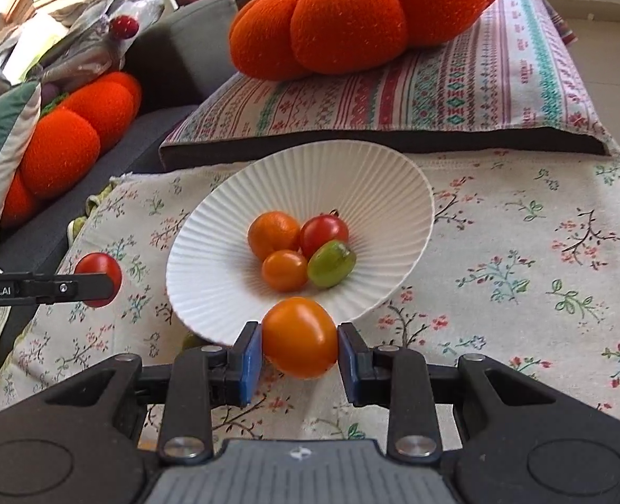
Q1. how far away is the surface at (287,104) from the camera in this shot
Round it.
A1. The camera is 43 cm from the surface at (287,104).

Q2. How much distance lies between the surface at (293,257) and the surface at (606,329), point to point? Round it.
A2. Estimated: 22 cm.

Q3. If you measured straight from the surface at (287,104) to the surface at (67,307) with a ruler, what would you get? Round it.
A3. They're about 35 cm apart.

